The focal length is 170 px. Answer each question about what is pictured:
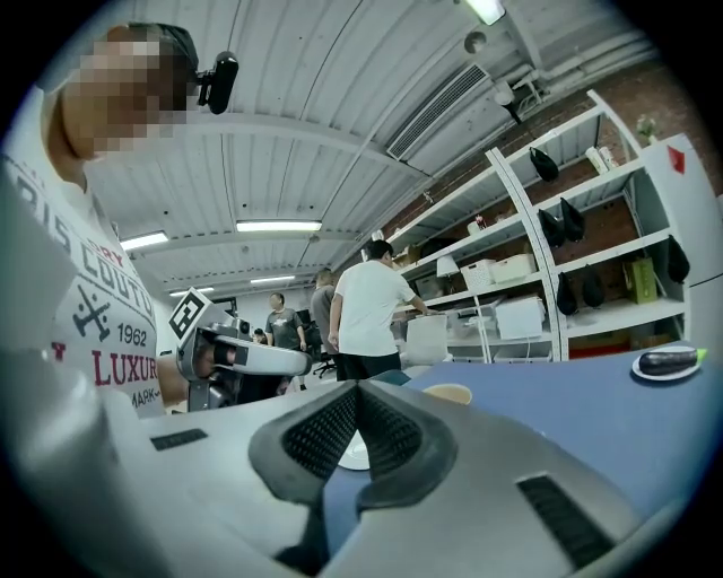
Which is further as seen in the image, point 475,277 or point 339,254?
point 339,254

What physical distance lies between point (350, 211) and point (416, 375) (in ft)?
9.16

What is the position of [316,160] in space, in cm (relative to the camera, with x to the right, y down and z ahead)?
(-52.4, -156.6, 166.2)

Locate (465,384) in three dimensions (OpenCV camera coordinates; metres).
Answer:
(0.293, 0.253, 0.402)

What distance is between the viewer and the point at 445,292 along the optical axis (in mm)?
1635

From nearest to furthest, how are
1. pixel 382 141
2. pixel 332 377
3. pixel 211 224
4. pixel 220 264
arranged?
pixel 382 141, pixel 211 224, pixel 332 377, pixel 220 264

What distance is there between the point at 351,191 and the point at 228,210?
185.1 cm

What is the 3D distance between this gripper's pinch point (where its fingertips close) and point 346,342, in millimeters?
1073

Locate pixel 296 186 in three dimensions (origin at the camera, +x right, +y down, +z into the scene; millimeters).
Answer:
(-871, -1442, 1979)

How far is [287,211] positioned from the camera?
2423 mm

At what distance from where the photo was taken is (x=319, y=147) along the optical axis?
148.5 cm

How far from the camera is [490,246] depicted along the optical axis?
59.89 inches

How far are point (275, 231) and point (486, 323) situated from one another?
3.29 metres

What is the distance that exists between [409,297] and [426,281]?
54.1cm

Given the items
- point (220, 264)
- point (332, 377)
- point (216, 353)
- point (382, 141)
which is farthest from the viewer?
point (220, 264)

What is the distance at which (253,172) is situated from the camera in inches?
59.77

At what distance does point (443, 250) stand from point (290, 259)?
3863 mm

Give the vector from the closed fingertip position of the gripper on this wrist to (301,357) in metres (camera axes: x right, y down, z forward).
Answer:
(-0.054, 0.010, 0.054)

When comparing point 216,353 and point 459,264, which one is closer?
point 216,353

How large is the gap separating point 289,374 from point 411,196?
2698 mm

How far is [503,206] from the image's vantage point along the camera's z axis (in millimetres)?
1338

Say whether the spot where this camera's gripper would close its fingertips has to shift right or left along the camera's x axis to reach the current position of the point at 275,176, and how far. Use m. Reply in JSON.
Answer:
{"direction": "left", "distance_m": 1.045}

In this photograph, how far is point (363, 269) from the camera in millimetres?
1215

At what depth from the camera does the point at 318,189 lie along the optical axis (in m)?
2.14

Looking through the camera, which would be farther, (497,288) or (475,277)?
(475,277)

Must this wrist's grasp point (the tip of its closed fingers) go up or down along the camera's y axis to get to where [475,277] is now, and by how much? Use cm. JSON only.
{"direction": "up", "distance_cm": 19.9}

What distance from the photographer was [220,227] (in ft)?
7.16
